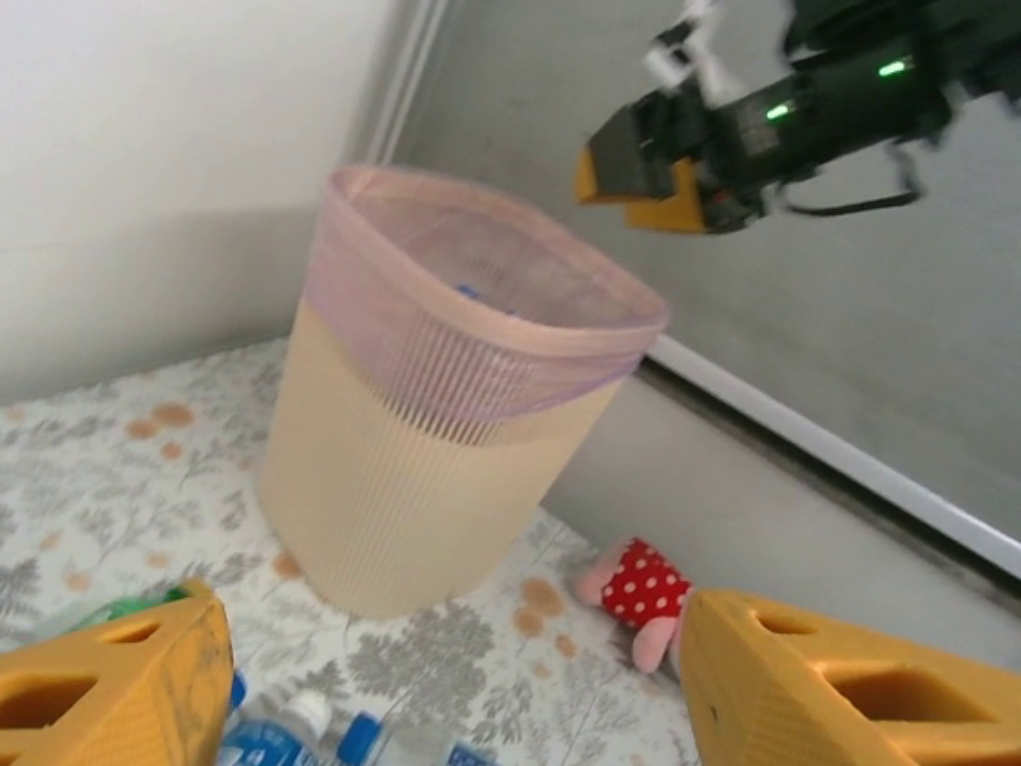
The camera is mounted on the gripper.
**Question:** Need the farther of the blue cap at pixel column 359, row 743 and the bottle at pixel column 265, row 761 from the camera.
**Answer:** blue cap

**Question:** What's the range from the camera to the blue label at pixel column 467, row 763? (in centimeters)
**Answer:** 44.2

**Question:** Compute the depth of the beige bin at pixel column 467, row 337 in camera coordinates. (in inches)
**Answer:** 17.2

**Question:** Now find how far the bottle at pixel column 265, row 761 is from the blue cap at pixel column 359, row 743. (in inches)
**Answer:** 3.1

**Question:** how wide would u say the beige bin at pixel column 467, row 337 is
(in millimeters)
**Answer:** 244

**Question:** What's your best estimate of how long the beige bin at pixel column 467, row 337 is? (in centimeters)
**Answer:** 37.6

